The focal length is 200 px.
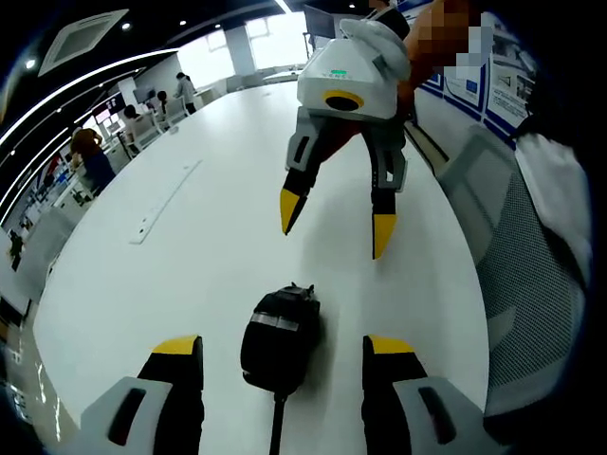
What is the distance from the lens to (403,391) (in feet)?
0.160

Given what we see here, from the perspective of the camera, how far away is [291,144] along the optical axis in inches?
7.16

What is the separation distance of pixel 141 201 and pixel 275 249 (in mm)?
433

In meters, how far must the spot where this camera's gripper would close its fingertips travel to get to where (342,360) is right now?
0.095

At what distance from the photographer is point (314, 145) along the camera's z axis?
0.175 meters

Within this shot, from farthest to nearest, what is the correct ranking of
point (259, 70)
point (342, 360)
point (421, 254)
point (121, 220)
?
point (259, 70)
point (121, 220)
point (421, 254)
point (342, 360)

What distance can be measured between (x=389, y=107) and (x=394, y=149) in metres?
0.053

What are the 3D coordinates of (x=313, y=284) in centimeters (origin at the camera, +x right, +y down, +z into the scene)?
(2.5, 5.1, 22.9)

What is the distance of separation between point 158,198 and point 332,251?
0.429m

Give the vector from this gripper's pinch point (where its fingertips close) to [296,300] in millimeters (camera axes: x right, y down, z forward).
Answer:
(0, -15, 29)

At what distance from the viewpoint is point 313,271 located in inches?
9.45

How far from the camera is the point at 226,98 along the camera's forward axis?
1.312m

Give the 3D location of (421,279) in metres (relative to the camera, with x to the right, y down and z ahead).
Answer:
(0.161, 0.047, 0.210)

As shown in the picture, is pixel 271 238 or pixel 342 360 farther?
pixel 271 238

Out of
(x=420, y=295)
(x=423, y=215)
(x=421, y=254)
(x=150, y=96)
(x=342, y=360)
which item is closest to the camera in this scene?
(x=342, y=360)

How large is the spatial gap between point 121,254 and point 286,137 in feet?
1.631

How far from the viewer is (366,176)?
1.130 feet

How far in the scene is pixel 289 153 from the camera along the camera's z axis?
18.5 centimetres

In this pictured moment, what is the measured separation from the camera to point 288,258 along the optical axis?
0.256 metres

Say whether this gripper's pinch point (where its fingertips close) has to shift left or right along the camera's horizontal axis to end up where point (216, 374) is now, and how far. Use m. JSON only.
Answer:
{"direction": "left", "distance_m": 0.085}

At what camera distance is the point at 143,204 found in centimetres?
41.4

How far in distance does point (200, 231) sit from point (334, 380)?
0.288m

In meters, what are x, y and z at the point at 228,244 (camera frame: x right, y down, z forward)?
(-0.093, 0.004, 0.285)

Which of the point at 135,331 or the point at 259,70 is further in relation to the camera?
the point at 259,70

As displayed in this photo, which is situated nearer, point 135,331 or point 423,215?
point 135,331

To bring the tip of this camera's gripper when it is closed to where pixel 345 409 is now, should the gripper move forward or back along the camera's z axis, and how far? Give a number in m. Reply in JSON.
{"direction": "forward", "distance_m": 0.022}

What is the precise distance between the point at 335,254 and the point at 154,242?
0.321m
